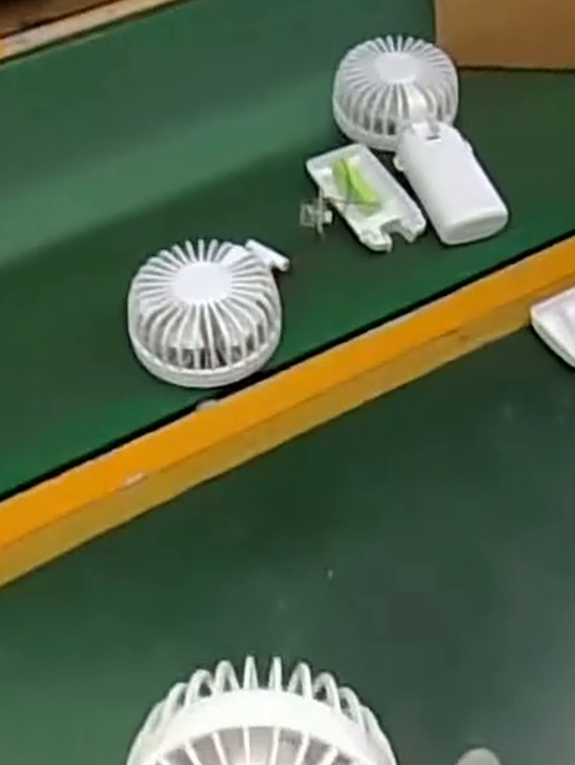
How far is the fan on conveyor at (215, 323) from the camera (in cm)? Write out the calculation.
Opposite edges: (126, 314), (282, 314)
Physical size ≈ 9.1 cm
Size in the image = 282 - 126 = 156 px
Focal length ≈ 920 px
Depth = focal length × physical size / size in the image = 920 × 9.1 / 156 = 53.7 cm
